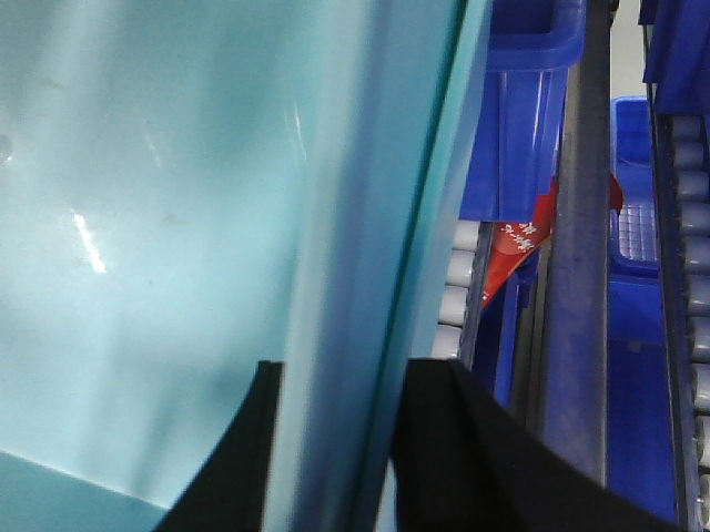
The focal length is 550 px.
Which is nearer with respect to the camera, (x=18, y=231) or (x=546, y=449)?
(x=546, y=449)

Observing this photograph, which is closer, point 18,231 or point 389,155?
point 389,155

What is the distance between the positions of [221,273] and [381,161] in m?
0.135

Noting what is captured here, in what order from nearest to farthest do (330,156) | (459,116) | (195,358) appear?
(330,156), (459,116), (195,358)

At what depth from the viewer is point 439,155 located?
10.3 cm

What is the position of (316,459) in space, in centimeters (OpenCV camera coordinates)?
(-0.6, 3.0, 7.8)

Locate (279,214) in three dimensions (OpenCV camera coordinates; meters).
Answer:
(-0.029, -0.013, 0.207)

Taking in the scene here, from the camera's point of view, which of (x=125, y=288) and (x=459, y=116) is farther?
(x=125, y=288)

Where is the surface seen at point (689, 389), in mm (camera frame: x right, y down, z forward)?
(224, 95, 372)

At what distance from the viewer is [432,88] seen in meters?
0.098

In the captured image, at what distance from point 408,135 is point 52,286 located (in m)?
0.185

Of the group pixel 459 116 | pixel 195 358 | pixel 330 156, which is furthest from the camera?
pixel 195 358

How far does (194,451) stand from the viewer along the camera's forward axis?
20.3cm

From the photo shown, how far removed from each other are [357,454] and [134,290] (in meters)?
0.147

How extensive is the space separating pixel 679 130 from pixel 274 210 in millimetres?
429

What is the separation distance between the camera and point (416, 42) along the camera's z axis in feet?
0.284

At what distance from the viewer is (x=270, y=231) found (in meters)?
0.206

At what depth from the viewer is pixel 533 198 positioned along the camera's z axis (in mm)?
406

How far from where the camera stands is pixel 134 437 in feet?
0.686

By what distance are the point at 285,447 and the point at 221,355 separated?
132mm

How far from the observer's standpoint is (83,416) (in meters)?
0.216

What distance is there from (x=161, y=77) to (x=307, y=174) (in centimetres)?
6.9

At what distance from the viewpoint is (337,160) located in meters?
0.074
